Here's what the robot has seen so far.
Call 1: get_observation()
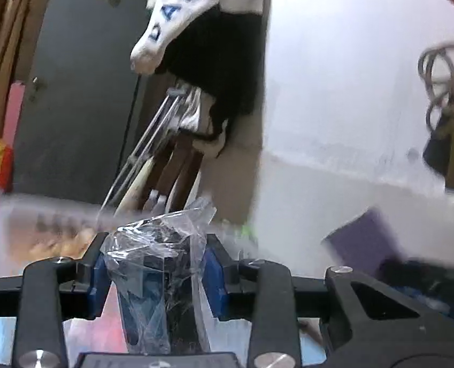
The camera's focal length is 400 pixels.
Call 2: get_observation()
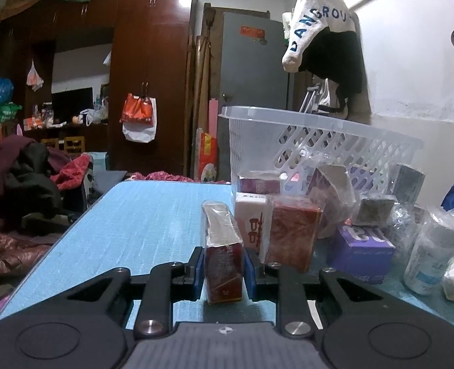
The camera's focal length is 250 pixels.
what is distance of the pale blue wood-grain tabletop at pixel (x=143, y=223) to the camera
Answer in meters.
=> 0.26 m
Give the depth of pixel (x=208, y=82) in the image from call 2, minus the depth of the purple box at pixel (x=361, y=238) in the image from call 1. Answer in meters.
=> 2.28 m
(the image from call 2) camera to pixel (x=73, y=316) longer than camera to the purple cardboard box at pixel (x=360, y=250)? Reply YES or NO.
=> NO
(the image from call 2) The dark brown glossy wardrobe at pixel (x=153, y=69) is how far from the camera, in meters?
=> 2.11 m
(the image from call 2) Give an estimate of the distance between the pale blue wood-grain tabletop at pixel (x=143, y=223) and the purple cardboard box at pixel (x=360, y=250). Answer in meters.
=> 0.22 m
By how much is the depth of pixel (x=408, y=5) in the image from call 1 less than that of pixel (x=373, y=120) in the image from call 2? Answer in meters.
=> 0.22 m
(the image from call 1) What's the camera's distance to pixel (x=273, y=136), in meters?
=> 1.33 m
